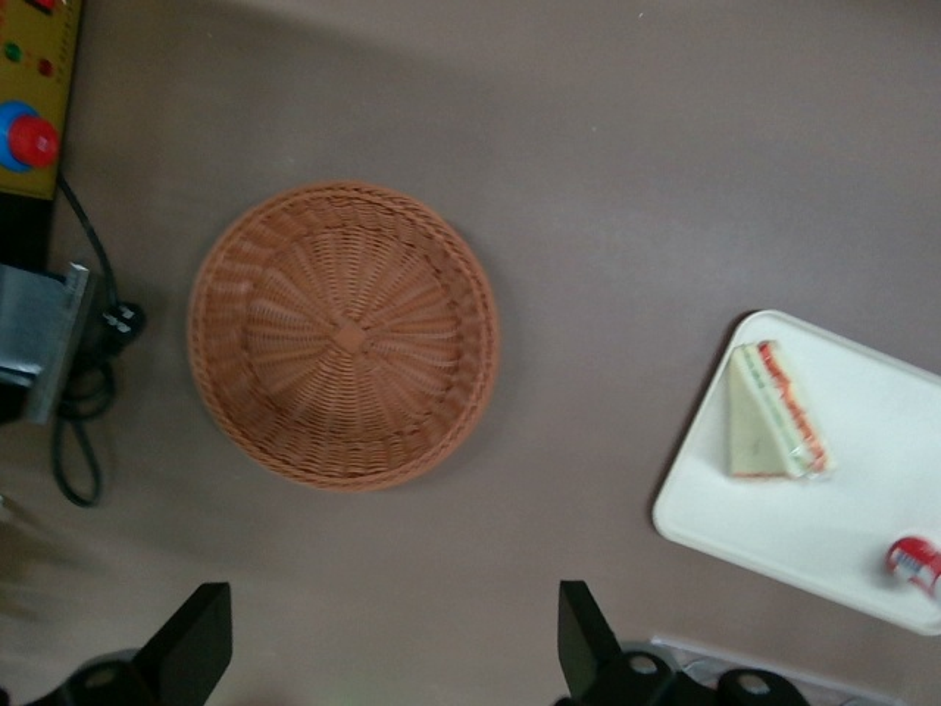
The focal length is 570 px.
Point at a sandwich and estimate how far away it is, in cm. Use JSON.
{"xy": [772, 414], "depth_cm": 57.1}
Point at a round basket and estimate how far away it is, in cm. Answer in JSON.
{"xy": [346, 336], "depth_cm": 56.3}
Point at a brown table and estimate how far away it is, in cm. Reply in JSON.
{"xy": [618, 163], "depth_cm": 55.8}
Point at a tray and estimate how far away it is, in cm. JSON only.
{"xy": [824, 515], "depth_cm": 61.1}
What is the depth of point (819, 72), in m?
0.55
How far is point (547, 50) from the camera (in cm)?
54.2
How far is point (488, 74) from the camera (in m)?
0.55
